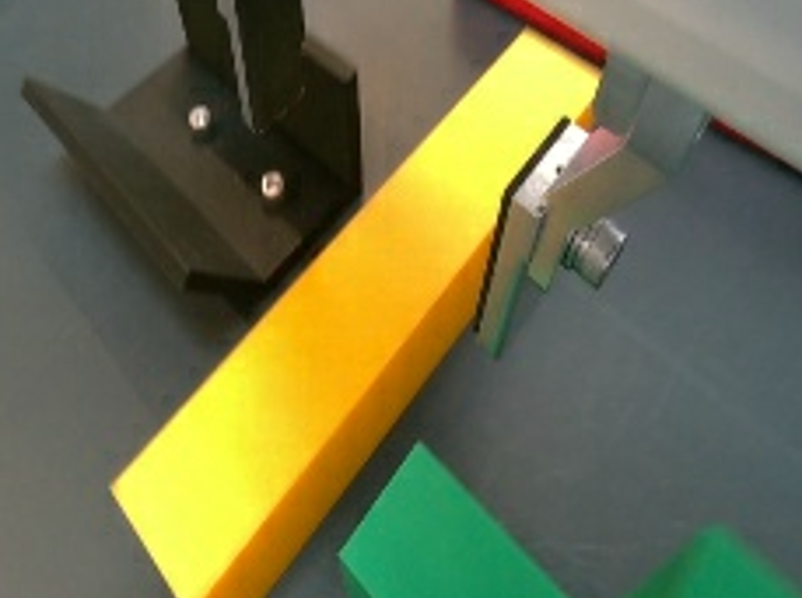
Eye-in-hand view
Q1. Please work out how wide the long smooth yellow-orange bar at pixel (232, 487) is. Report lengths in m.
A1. Approx. 0.053 m.

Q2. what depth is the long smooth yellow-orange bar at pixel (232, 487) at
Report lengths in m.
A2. Approx. 0.149 m.

